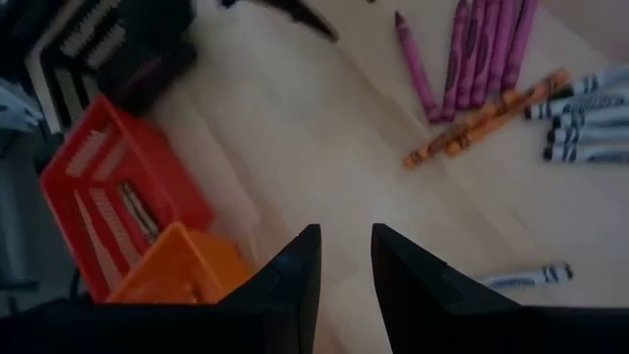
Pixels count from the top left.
What's the horizontal offset of the grey-white crayon at pixel [555, 273] from the tool tip in this view? Round it. -> Right by 13 cm
What's the horizontal offset of the magenta crayon at pixel [518, 35] from the tool tip in this view? Round it. -> Right by 12 cm
What's the horizontal offset of the red basket at pixel [114, 152] from the tool tip in this view? Round it. -> Left by 22 cm
What's the horizontal offset of the orange basket at pixel [189, 271] from the tool tip in this view? Round it. -> Left by 12 cm
